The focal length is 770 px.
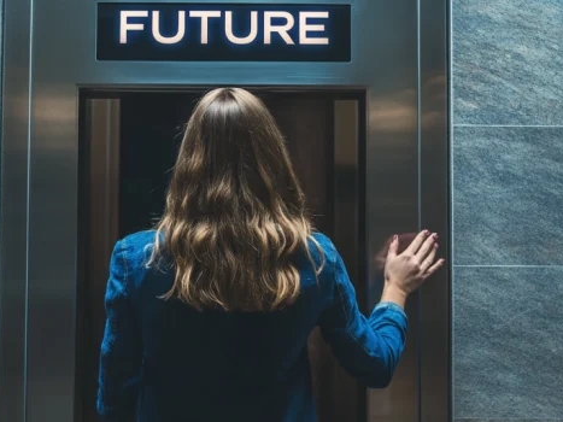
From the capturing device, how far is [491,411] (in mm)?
2677

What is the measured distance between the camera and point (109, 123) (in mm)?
2772

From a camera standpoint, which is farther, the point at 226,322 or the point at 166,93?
the point at 166,93

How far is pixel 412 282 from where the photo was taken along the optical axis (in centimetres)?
209

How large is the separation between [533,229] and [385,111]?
2.13 feet

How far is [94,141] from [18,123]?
0.91 feet

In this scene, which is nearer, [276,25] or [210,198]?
[210,198]

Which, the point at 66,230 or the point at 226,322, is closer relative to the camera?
the point at 226,322

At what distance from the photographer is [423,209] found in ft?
9.04

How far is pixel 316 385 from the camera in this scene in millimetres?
2820

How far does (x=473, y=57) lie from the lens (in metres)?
2.71

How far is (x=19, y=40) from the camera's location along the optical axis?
267 cm

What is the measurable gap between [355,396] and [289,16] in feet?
4.53

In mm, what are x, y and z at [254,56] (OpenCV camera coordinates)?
(-95, -550, 2748)

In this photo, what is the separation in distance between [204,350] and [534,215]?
1.51m

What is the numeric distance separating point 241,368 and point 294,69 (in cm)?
139

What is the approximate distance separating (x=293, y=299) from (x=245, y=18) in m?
1.45

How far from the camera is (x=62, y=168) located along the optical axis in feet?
8.90

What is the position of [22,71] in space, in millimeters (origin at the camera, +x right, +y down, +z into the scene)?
(-912, -491, 2670)

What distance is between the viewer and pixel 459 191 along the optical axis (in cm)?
270

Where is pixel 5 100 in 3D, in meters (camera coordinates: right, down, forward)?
(-0.96, -0.38, 2.63)
